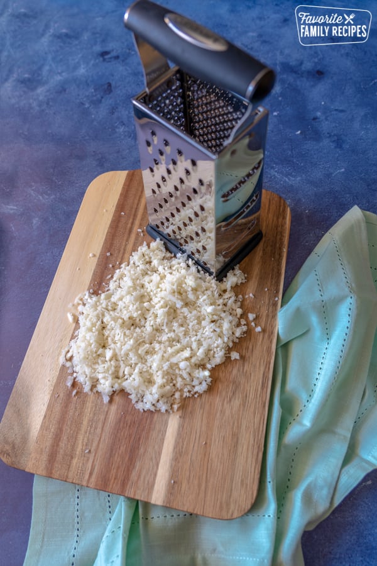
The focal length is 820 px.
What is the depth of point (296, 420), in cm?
85.0
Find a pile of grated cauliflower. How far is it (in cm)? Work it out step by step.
Position in the image: (156, 331)
Edges: (68, 381), (245, 278)
Apparent size = sqrt((245 - 68)^2 + (381 - 278)^2) = 205 px
Real size ≈ 21.0 cm
Depth = focal length * real size / apparent size = 820 * 21.0 / 205 = 84.0 cm
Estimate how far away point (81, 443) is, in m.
0.81
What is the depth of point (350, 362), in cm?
86.3
